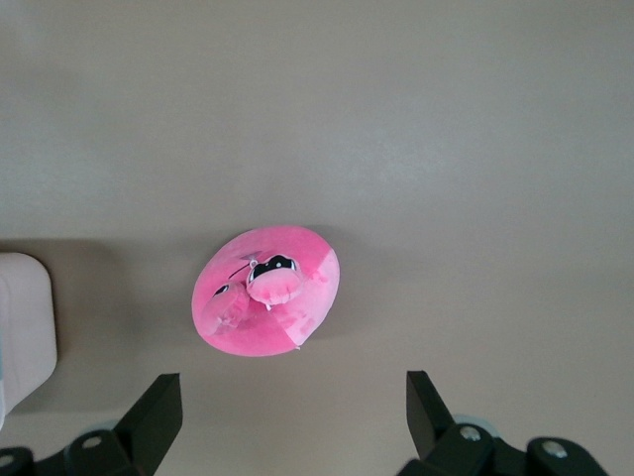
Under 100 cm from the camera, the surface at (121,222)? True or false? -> True.
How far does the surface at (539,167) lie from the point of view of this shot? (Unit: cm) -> 53.3 cm.
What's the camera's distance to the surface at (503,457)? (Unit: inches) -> 3.9 in.
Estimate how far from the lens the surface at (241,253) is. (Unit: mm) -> 438 mm.
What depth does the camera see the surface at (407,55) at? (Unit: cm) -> 51.6 cm.
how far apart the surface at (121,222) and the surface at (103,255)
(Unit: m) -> 0.055 m.
